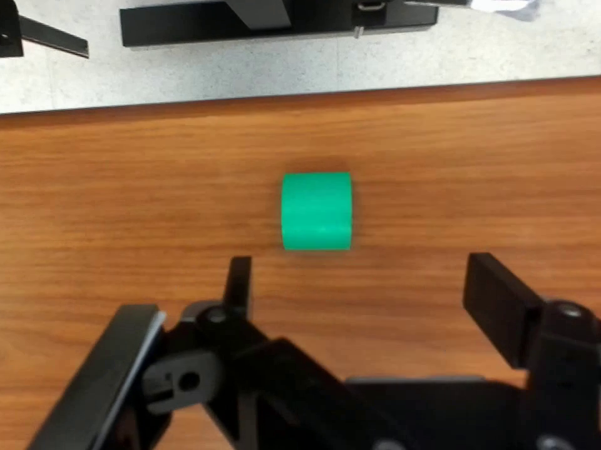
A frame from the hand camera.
which is nearer, pixel 477,39 or the block located at 316,211 -> The block located at 316,211
For this image, determine the depth of pixel 159,392. -> ~111 mm
the depth at pixel 124,233? -> ~222 mm
